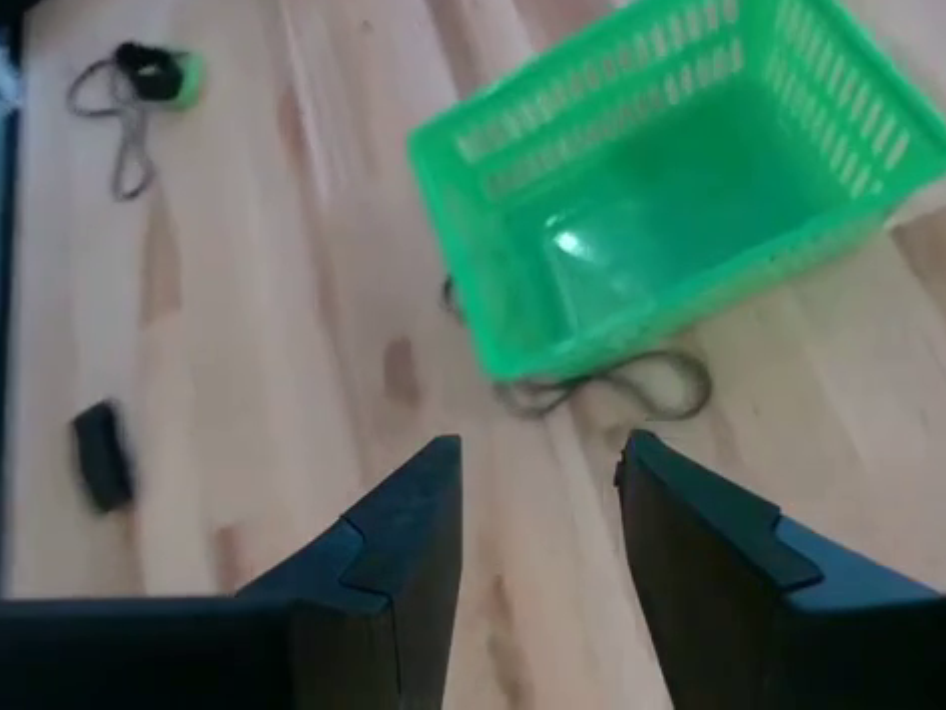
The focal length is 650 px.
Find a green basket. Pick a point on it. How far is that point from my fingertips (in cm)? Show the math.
Where the fingertips would meet: at (552, 460), depth ≈ 10.9 cm
Green basket: at (708, 145), depth ≈ 26.6 cm
Forward = object depth - fingertip depth = 26.6 - 10.9 = 15.7 cm
Right of the fingertips ≈ 7.9 cm
Down from the fingertips ≈ -10.2 cm
Straight-line distance = sqrt(forward^2 + right^2 + down^2) = sqrt(15.7^2 + 7.9^2 + (-10.2)^2) = 20.3 cm
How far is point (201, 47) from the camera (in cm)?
42.3
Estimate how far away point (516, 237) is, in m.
0.29
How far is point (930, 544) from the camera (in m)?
0.20
